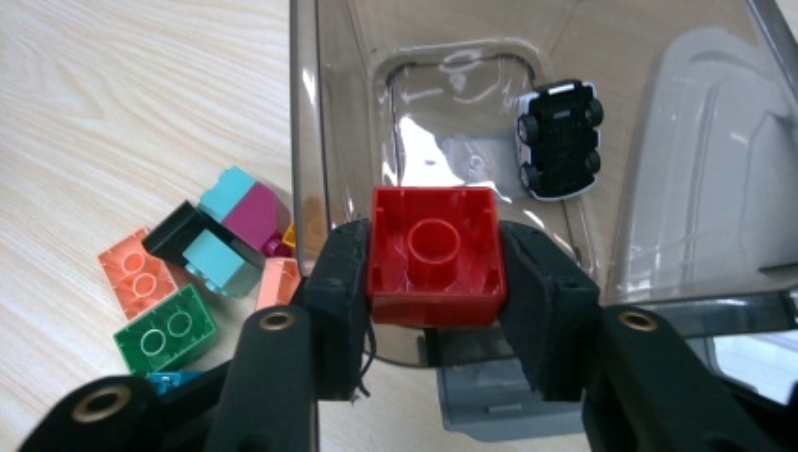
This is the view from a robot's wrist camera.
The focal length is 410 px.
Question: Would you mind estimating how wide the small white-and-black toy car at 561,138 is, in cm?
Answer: roughly 4.6cm

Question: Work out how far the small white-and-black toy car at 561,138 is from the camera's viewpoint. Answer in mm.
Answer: 222mm or so.

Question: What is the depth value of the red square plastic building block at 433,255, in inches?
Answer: 4.1in or so.

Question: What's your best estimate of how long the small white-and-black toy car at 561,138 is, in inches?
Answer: Approximately 2.6in.

